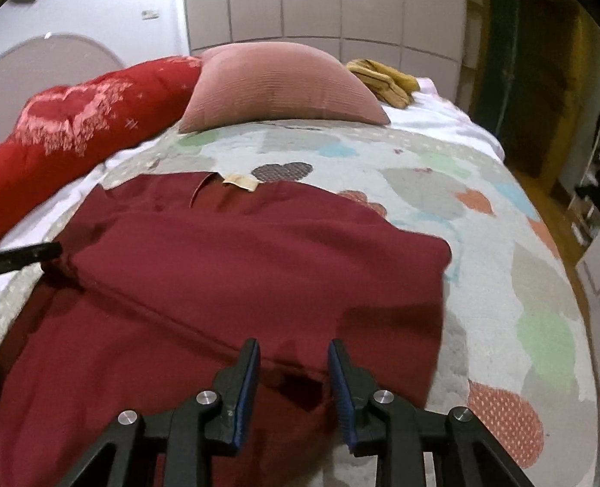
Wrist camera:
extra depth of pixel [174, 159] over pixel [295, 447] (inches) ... 11.3
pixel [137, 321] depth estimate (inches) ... 6.6
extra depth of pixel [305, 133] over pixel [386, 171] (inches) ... 3.6
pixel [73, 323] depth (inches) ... 6.5
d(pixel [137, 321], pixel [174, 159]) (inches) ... 12.7
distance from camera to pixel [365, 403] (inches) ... 2.8
